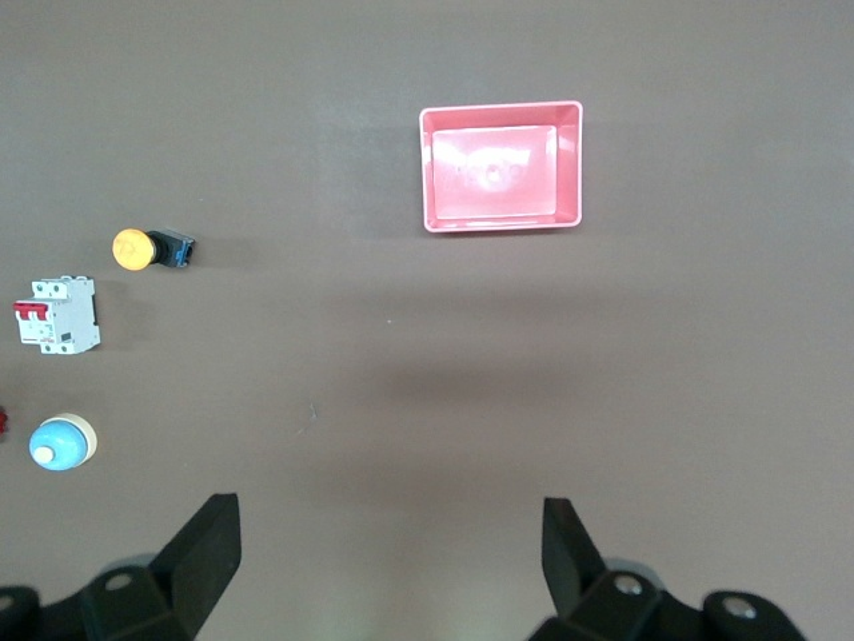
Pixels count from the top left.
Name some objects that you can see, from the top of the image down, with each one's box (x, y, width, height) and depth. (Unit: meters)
1. pink plastic tray: [420, 101, 163, 131], 0.524 m
2. white circuit breaker: [13, 275, 87, 79], 0.517 m

